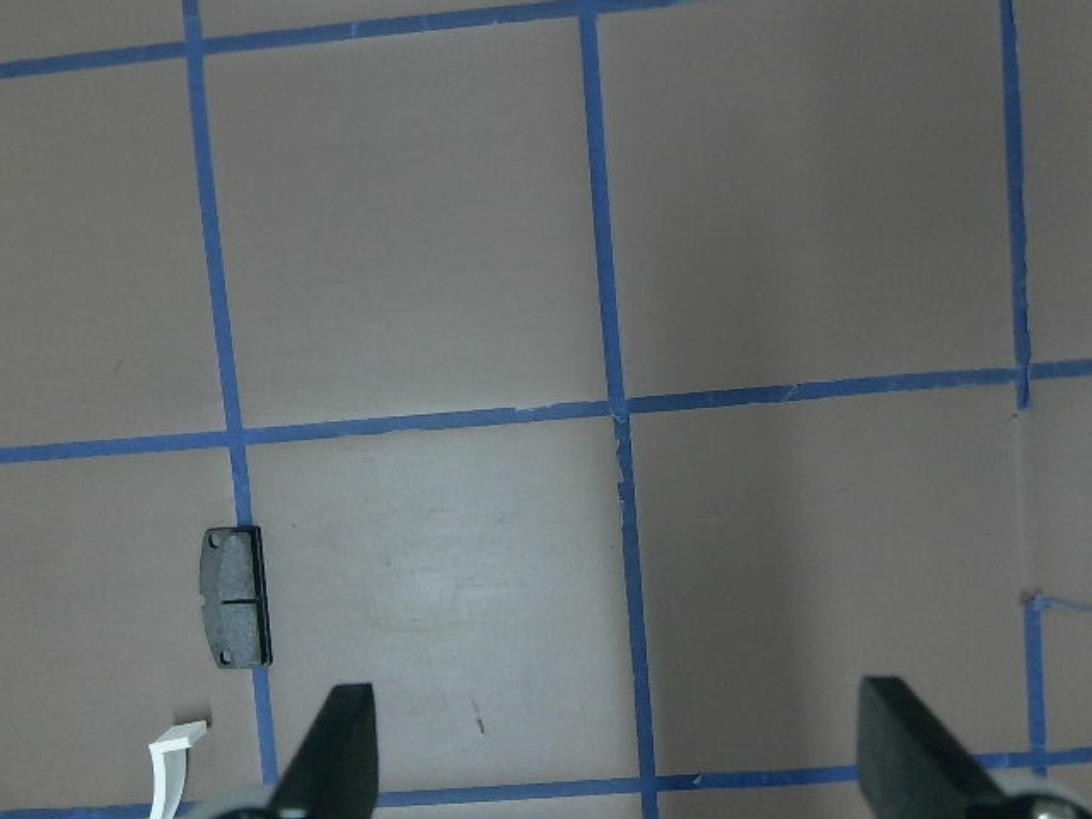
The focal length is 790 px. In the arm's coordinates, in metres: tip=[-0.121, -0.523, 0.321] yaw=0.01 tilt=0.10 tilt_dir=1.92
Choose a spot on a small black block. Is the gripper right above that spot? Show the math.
Small black block: pixel (236, 596)
Where the gripper would land: (593, 496)
Offset right in the picture ≈ -0.224 m
Offset up in the picture ≈ -0.058 m
Picture right, in the arm's axes = (cos(yaw), sin(yaw)) = (cos(0.01), sin(0.01)) = (1.000, 0.010)
Picture up, in the arm's axes = (-sin(yaw), cos(yaw)) = (-0.010, 1.000)
Move = offset right × picture right + offset up × picture up = -0.224 × (1.000, 0.010) + (-0.058) × (-0.010, 1.000) = (-0.223, -0.060) m
Goal = tip + move = (-0.121, -0.523) + (-0.223, -0.060) = (-0.344, -0.583) m
Distance to move = √((-0.223)² + (-0.060)²) = 0.231 m
Lined up (within 0.02 m)? 0.231 ≥ 0.02, so no
